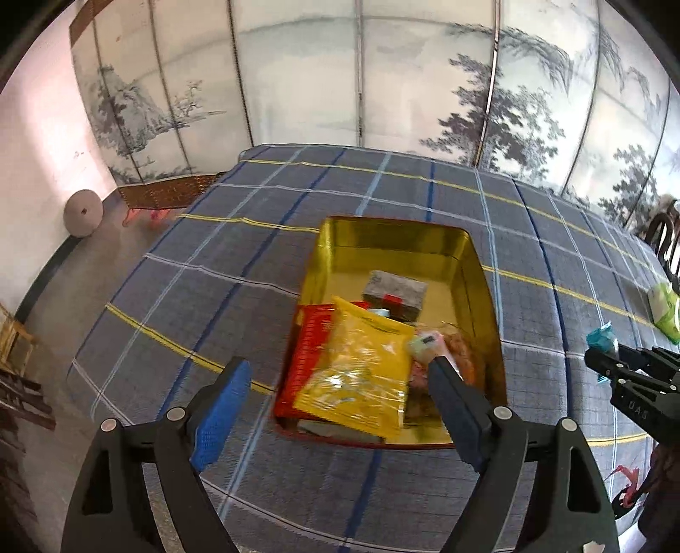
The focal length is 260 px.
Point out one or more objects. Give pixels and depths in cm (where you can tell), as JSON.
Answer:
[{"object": "blue wrapper", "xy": [601, 339]}, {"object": "red packet", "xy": [310, 349], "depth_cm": 19.9}, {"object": "tin", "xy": [383, 238], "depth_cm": 31.1}, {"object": "red label", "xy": [393, 300], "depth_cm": 24.5}, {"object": "yellow foil pouch", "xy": [360, 370], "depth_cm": 16.4}, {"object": "small pale green pack", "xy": [424, 342], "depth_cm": 18.4}]

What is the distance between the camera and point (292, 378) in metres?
0.182

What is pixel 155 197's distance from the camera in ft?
4.696

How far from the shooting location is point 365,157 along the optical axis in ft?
1.719

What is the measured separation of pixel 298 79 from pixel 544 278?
1.051 metres

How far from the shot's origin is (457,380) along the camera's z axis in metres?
0.085

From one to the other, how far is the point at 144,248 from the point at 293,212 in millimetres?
1592

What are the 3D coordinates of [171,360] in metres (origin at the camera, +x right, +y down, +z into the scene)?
(-0.183, 0.078, 0.236)

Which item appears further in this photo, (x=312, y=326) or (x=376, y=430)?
(x=312, y=326)

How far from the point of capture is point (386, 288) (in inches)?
10.00

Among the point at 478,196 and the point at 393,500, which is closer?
the point at 393,500

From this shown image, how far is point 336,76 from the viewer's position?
0.760 meters

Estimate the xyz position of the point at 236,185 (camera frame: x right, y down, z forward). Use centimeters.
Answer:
(-20.4, -20.7, 46.8)

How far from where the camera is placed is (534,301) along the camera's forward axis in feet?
0.881

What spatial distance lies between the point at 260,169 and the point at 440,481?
0.601 m

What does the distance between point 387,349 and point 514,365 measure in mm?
158

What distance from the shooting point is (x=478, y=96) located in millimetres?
648
